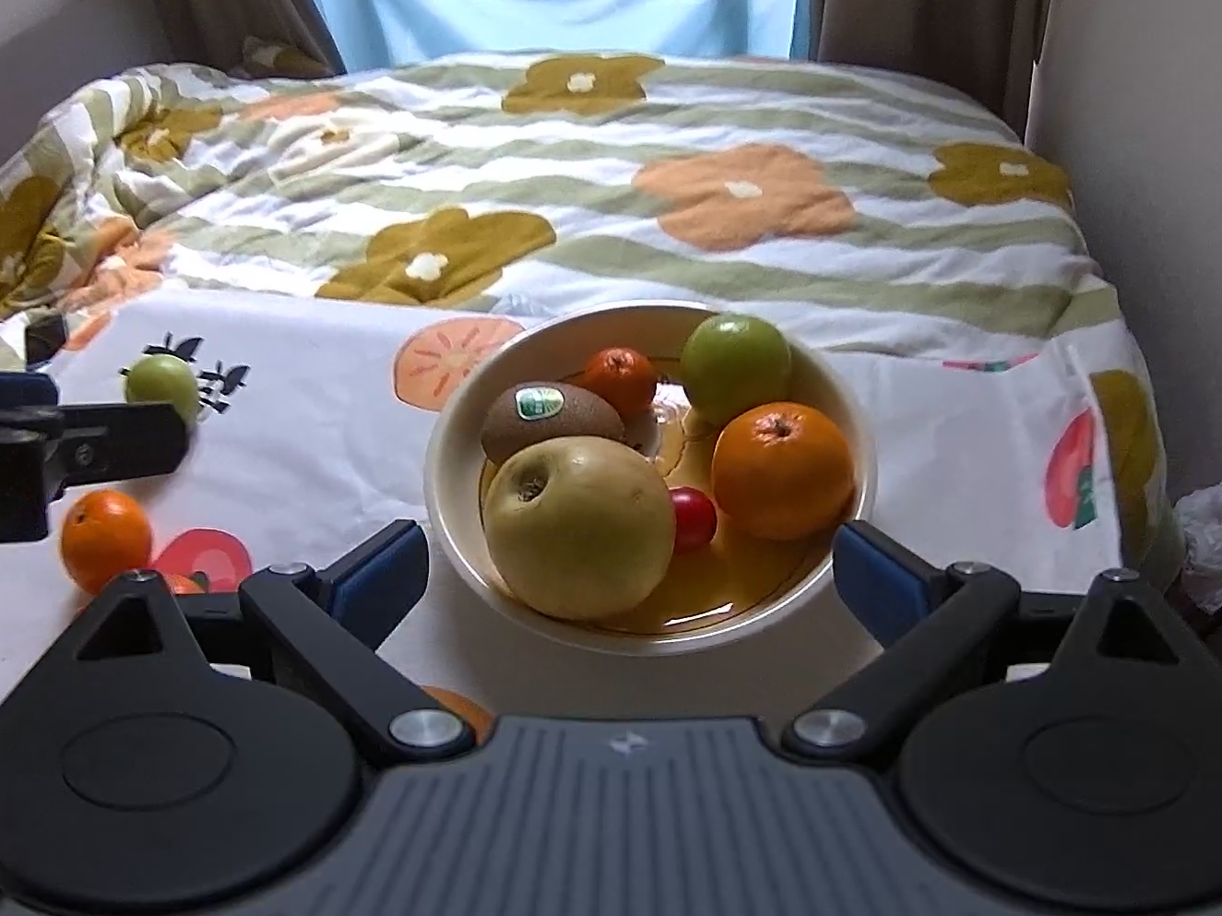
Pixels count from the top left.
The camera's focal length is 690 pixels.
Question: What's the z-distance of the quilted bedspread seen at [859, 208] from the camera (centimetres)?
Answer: 82.1 cm

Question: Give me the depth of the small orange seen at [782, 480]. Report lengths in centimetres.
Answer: 25.8 cm

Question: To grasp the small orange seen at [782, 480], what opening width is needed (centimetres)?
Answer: 5.8 cm

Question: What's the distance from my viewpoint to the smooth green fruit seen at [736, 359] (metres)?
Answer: 0.312 m

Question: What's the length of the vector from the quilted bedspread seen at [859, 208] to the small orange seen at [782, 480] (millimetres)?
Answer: 656 mm

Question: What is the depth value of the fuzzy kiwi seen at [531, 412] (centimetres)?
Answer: 29.8 cm

